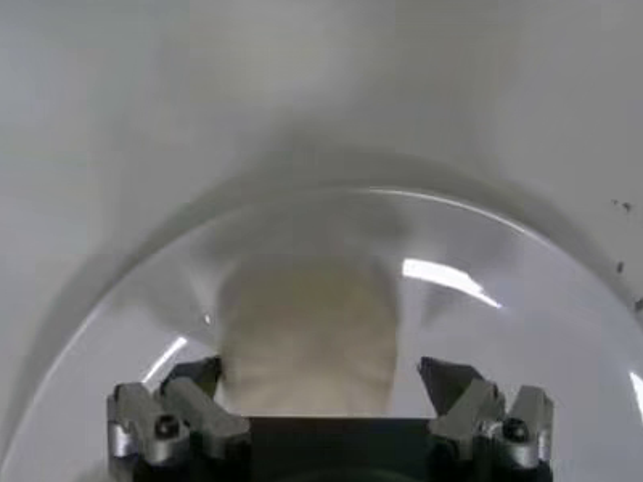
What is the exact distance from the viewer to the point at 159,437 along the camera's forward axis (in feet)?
0.462

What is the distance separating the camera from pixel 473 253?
9.92 inches

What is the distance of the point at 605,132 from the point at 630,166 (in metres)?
0.022

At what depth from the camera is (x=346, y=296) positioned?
0.807 feet

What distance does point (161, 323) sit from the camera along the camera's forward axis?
234mm

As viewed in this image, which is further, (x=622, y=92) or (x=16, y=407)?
(x=622, y=92)

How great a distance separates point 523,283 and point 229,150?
0.155 metres

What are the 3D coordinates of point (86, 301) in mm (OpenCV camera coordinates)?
(-110, 28, 239)

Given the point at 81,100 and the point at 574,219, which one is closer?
the point at 81,100

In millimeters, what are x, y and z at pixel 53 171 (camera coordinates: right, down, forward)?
(-126, -33, 240)

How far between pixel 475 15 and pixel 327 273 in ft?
0.501

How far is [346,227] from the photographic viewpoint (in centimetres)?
24.4

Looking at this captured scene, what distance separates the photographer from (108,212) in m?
0.242

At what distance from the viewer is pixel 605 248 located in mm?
275

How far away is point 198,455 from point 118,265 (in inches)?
4.84

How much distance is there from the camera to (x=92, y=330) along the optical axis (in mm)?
226

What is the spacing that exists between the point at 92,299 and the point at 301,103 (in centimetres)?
13.6

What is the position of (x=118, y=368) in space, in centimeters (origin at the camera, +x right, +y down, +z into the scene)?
(-9.1, 5.7, 23.0)

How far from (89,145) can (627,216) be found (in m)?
0.271

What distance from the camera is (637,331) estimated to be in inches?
10.33
